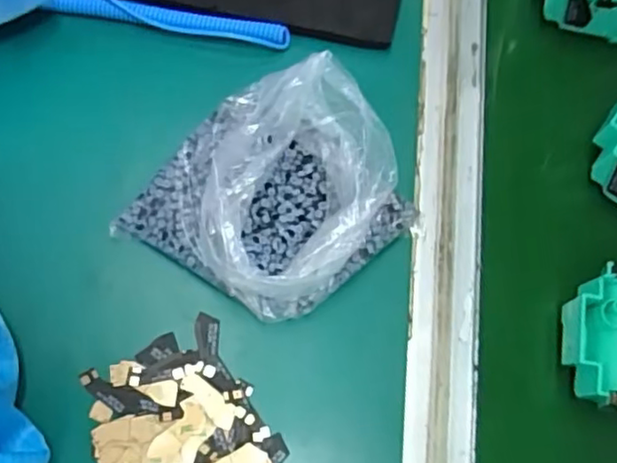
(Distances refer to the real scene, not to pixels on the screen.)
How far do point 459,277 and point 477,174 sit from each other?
0.218 ft

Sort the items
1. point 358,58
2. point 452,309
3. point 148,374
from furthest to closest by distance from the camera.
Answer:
point 358,58
point 452,309
point 148,374

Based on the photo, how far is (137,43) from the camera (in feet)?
1.30

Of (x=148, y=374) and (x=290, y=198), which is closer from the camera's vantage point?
(x=148, y=374)

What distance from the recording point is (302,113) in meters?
0.36

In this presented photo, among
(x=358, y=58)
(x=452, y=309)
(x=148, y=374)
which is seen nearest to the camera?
(x=148, y=374)

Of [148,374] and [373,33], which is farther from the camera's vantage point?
[373,33]

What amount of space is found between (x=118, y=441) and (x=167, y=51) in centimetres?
24.1

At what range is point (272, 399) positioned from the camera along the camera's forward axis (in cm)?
33.5

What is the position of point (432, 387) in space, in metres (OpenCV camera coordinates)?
(0.068, 0.087, 0.349)

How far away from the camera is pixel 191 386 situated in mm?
327

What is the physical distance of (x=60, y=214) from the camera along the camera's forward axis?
1.295 ft

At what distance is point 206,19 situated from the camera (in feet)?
1.28

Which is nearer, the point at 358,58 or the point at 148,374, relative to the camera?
the point at 148,374

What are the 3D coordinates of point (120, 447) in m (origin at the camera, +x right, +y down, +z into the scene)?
(-0.100, 0.115, 0.312)

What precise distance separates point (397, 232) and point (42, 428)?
0.744ft

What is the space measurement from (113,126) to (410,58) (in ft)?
0.64

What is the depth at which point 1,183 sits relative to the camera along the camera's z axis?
386 mm

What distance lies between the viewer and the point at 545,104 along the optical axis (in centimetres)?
41.9

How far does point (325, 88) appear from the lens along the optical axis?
0.36 meters

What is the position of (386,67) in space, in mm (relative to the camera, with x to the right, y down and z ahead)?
(46, -100, 401)

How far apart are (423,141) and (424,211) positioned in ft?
0.15

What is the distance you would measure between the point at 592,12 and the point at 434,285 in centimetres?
19.2
